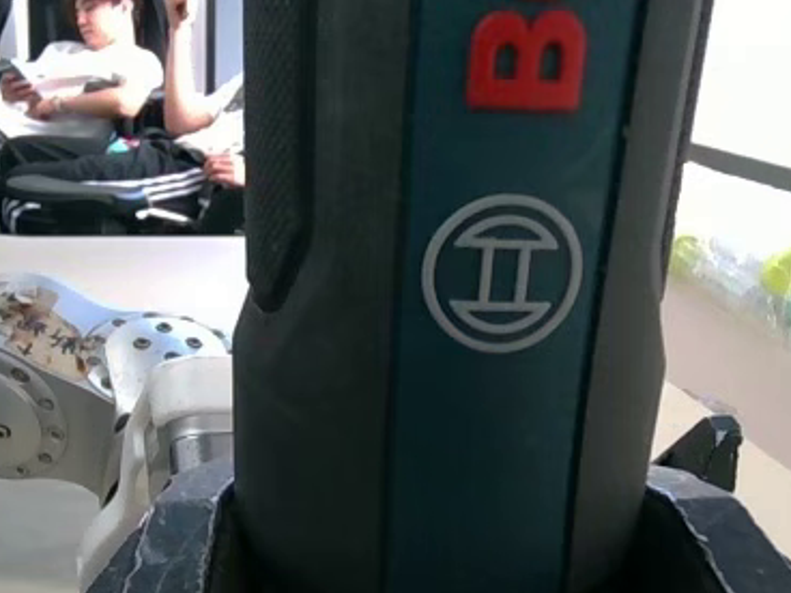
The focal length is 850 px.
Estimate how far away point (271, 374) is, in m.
0.067
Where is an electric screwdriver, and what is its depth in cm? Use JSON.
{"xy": [476, 46], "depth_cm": 5.6}
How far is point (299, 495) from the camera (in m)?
0.069
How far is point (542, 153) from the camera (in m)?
0.059
